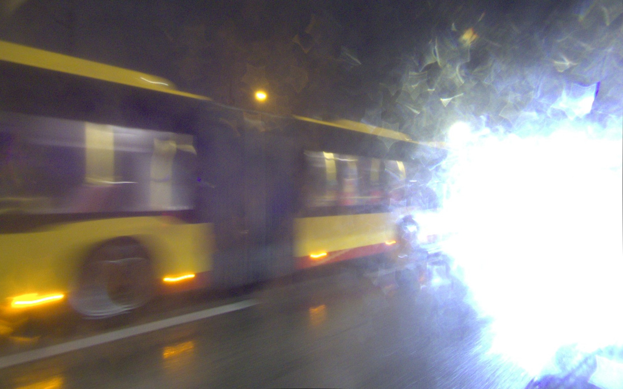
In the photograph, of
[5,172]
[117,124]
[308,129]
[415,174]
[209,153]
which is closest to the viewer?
[5,172]

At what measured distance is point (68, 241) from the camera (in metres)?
3.40

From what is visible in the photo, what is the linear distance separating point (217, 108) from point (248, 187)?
1196 millimetres

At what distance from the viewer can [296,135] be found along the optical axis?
5.44 m

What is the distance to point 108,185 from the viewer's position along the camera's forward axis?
11.8 feet

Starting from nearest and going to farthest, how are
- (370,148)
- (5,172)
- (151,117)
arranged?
1. (5,172)
2. (151,117)
3. (370,148)

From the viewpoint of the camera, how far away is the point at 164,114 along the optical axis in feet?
13.1

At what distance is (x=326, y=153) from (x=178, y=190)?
107 inches

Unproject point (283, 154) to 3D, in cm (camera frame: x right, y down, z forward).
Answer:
(-39, -58, 529)

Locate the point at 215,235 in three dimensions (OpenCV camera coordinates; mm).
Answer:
(-1253, 585, 4406)

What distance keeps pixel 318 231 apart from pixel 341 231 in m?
0.61

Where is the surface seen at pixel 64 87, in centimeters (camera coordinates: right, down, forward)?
(-259, -106, 343)

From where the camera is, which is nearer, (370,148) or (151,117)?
(151,117)

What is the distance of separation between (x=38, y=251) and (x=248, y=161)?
8.59 ft

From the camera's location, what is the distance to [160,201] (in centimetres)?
399

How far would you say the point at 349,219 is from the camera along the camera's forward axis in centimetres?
624

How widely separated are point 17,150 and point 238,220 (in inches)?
98.8

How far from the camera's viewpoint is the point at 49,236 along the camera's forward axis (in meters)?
3.29

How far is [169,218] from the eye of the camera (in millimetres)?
4061

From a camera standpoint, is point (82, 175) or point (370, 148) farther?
point (370, 148)

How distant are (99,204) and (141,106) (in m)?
1.19

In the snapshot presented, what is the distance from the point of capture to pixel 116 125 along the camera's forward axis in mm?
3745

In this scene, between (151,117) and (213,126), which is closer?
(151,117)
